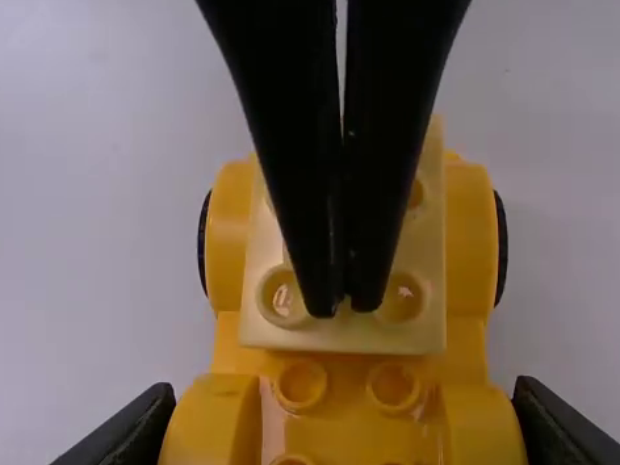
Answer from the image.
**Question:** How far away does pixel x=597, y=135 sit from the point where this was shot?
**Answer:** 0.138m

**Question:** How far away does pixel x=393, y=290 sit from the point where this was shot?
**Answer:** 0.080m

**Question:** How far away does pixel x=141, y=298 sit from the point where this was shot?
**Answer:** 0.127m

